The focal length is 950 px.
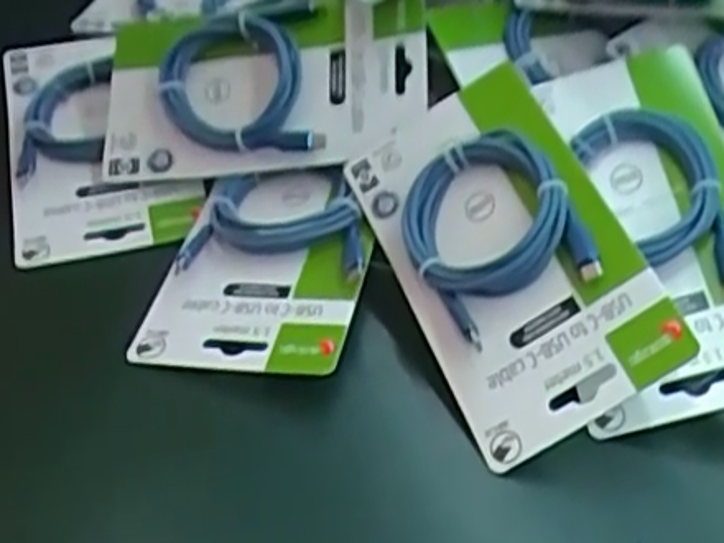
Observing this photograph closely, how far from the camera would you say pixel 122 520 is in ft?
1.620

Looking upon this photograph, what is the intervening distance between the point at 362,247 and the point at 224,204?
0.080 m

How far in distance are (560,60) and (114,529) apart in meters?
0.336

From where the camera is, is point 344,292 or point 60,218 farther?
point 60,218

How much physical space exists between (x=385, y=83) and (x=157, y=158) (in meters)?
0.130

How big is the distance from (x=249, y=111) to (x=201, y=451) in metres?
0.190

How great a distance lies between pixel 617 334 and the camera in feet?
1.272

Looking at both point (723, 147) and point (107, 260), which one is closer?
point (723, 147)

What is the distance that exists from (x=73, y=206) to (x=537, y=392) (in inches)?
10.65

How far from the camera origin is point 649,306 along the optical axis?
0.384 meters

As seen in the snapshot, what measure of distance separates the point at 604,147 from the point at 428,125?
0.085 meters

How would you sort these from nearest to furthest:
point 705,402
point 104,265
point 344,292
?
point 705,402 < point 344,292 < point 104,265

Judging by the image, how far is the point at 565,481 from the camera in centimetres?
39.0

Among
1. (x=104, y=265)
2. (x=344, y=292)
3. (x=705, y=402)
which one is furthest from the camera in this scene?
(x=104, y=265)

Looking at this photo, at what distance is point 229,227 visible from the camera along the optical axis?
0.482 meters

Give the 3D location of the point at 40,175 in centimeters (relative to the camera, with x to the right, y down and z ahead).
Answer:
(-18.1, -5.4, 54.3)

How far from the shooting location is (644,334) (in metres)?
0.381

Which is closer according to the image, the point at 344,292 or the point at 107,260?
the point at 344,292

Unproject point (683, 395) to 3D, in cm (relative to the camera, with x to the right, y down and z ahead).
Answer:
(13.9, 5.4, 40.6)

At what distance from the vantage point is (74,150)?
1.748 feet

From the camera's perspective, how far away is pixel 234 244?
18.75 inches

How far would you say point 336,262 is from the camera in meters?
0.456

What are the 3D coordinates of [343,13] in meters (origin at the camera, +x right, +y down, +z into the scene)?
(-0.010, -0.138, 0.509)
